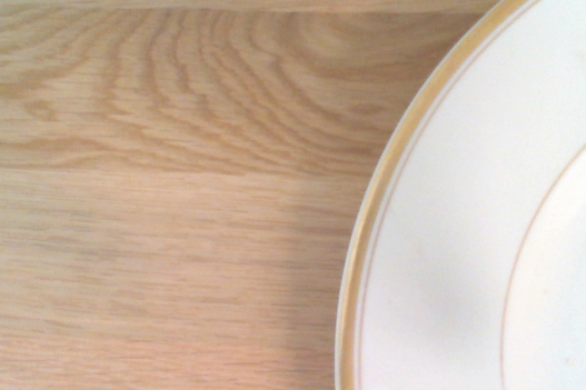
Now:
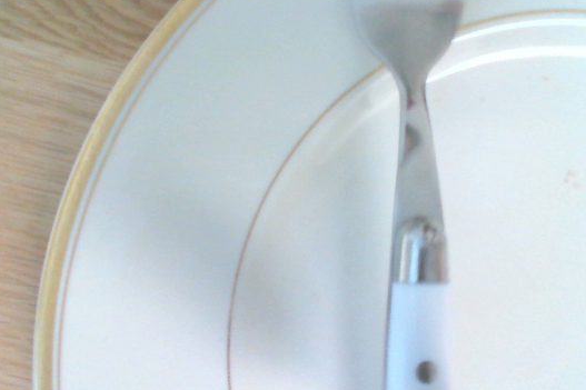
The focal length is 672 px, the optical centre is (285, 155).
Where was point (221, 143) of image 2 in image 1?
[465, 241]
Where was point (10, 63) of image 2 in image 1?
[238, 197]
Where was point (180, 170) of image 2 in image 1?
[435, 272]
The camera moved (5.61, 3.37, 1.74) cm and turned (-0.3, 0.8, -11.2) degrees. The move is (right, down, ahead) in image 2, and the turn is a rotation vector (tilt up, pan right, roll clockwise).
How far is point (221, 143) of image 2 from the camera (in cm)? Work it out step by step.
In image 1: (465, 241)
Lens distortion: small
Corrected for the turn = (465, 241) rotated by (0.3, -0.8, 11.2) degrees = (435, 269)
Disparity in x = 435 - 221 = 214 px
Pixels from centre = 435 - 285 = 150 px
Depth = (focal length * move right - pixels from centre * move ahead) / disparity = (672 * 5.61 - 150 * 1.74) / 214 = (3769.92 - 261) / 214 = 3508.92 / 214 = 16.4 cm
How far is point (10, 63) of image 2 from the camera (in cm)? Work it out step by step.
In image 1: (238, 197)
Lens distortion: small
Corrected for the turn = (238, 197) rotated by (0.3, -0.8, 11.2) degrees = (222, 183)
Disparity in x = 222 - 10 = 212 px
Pixels from centre = 222 - 285 = -63 px
Depth = (focal length * move right - pixels from centre * move ahead) / disparity = (672 * 5.61 - (-63) * 1.74) / 212 = (3769.92 - (-109.62)) / 212 = 3879.54 / 212 = 18.3 cm
